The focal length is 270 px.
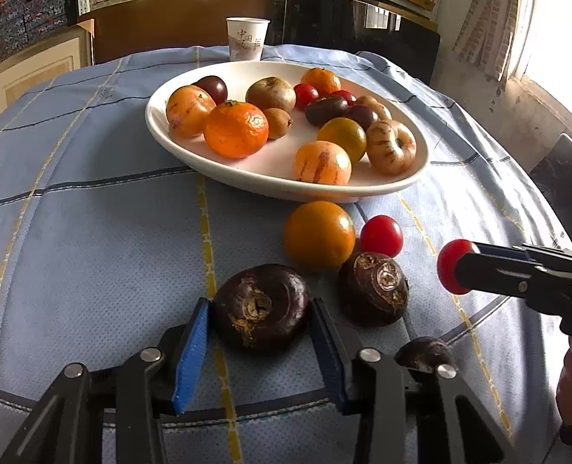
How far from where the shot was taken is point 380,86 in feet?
1.404

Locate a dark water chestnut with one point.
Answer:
(261, 307)

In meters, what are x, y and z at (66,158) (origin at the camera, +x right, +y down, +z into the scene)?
(-0.205, -0.074, 0.181)

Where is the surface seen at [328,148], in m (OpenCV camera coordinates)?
(0.027, -0.051, 0.158)

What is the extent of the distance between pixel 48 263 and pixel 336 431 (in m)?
0.192

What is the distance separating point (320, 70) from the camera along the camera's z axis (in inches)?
10.36

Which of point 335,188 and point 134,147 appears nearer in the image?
point 335,188

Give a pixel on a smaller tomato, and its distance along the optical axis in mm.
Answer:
[381, 235], 150 mm

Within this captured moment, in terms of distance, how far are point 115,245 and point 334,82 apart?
0.892 ft

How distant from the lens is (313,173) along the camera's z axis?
15.6 cm

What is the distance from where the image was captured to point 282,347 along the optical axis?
0.361 ft

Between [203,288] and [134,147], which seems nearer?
[203,288]

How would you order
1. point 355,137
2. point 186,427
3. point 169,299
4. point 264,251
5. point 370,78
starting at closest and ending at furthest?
point 186,427
point 169,299
point 264,251
point 355,137
point 370,78

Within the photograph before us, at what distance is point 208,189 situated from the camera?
0.178 m

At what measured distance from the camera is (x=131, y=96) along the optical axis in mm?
270

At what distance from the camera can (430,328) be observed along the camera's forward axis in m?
0.139

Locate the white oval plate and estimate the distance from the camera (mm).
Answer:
(263, 184), 139 mm

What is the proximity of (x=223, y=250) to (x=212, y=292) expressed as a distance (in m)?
0.027

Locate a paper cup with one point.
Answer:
(247,38)

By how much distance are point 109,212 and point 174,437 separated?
14.6 cm

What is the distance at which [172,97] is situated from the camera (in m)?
0.173
